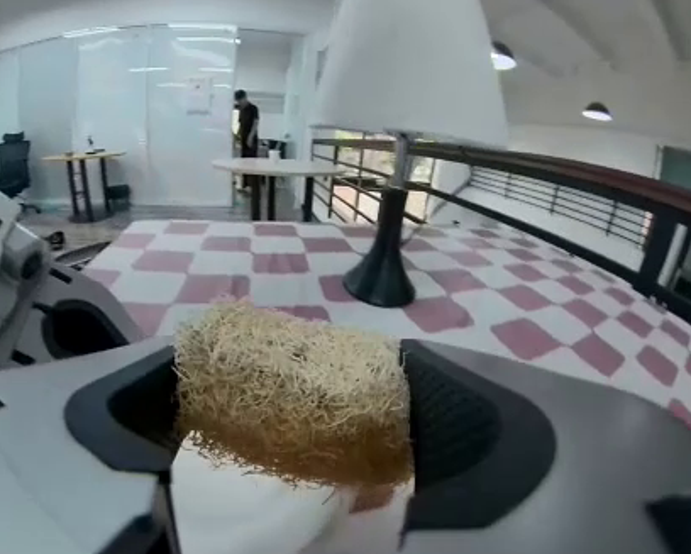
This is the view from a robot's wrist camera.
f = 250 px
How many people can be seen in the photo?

One person

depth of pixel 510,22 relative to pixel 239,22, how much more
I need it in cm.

roughly 79 cm

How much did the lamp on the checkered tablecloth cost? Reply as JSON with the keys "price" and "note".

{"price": null, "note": "The photo can't show what the lamp cost."}

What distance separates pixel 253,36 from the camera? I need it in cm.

roughly 226 cm

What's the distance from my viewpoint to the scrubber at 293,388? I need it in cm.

roughly 7 cm

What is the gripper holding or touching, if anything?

A block of tangled, straw-coloured fibres

